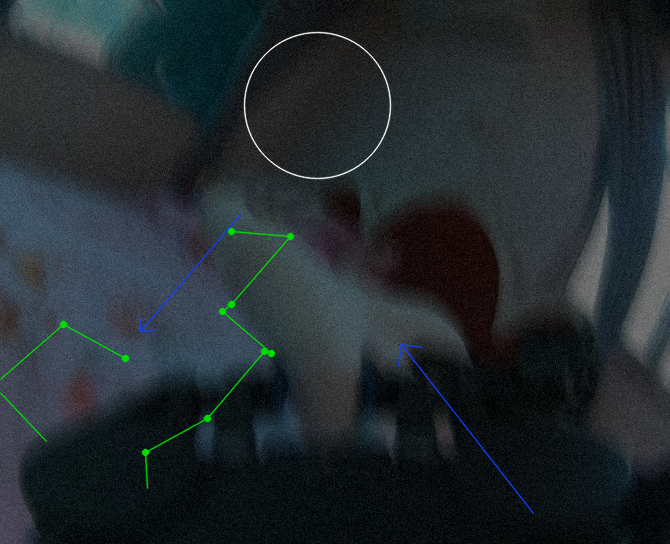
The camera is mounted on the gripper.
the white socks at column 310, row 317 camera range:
13 cm
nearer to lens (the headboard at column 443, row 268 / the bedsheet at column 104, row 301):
The bedsheet
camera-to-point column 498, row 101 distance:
106 cm
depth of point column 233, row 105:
150 cm
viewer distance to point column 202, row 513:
4 cm
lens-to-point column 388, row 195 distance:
132 cm
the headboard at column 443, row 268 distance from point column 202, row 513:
112 cm
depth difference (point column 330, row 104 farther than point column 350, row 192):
31 cm
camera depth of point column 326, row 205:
144 cm
